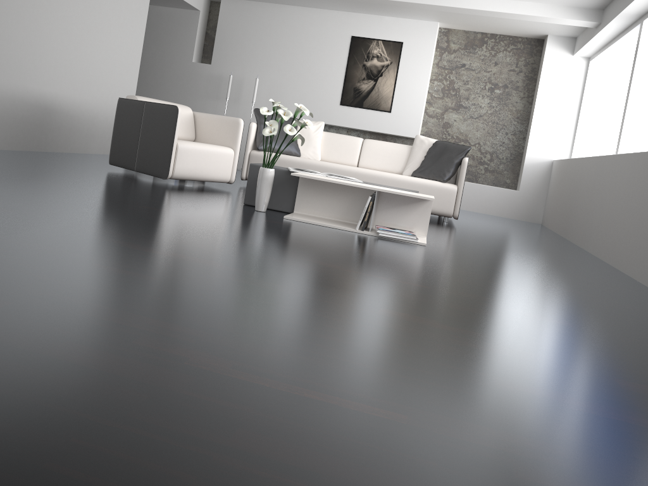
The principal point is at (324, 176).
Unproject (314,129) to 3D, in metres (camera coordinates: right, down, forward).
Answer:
(-0.10, -0.52, 6.21)

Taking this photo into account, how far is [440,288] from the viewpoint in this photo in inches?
95.0

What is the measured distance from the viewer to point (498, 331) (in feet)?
6.24

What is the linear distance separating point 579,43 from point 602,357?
6.20 meters

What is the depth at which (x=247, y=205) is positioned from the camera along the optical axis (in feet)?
13.7

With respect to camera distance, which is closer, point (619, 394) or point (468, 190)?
point (619, 394)

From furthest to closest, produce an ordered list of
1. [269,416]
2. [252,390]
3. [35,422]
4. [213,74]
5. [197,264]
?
[213,74] → [197,264] → [252,390] → [269,416] → [35,422]

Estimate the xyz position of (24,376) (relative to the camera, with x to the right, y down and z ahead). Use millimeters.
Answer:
(-563, 376, 1046)

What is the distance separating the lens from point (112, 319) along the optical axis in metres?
1.41

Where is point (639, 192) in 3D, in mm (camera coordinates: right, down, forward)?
(2224, 112, 3929)

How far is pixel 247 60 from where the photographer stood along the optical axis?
832 centimetres

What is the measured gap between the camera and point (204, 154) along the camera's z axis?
15.7 feet

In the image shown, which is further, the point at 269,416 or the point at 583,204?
the point at 583,204

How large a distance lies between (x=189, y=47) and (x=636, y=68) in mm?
6058

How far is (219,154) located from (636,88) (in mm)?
3949

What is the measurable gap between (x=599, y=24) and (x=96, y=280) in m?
6.10

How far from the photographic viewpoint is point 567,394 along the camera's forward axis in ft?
4.67

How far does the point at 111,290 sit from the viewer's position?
64.6 inches

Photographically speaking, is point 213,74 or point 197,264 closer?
point 197,264

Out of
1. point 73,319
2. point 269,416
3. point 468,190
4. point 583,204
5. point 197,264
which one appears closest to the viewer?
point 269,416

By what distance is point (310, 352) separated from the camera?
55.7 inches

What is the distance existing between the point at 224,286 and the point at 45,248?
2.20 ft

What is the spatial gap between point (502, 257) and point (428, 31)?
4805 mm
